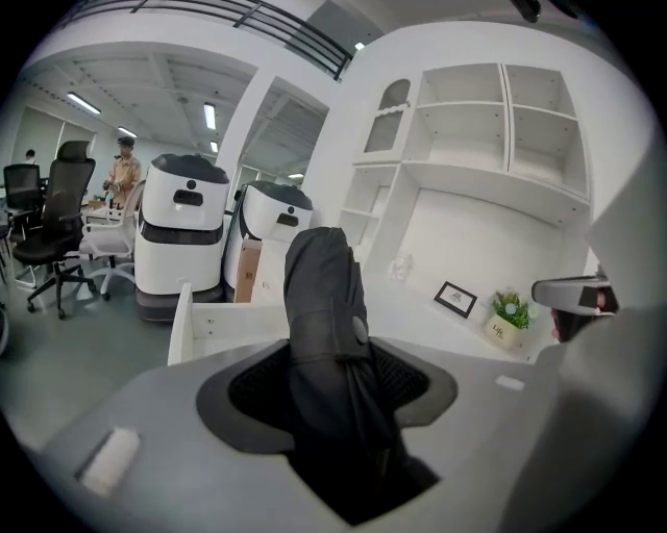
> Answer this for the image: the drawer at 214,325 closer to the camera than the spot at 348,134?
yes
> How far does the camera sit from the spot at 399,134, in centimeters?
around 54.7cm
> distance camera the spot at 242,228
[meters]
around 1.009m
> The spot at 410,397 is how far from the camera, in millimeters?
around 65mm
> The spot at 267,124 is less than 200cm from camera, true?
no
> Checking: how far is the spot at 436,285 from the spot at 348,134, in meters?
around 1.477m
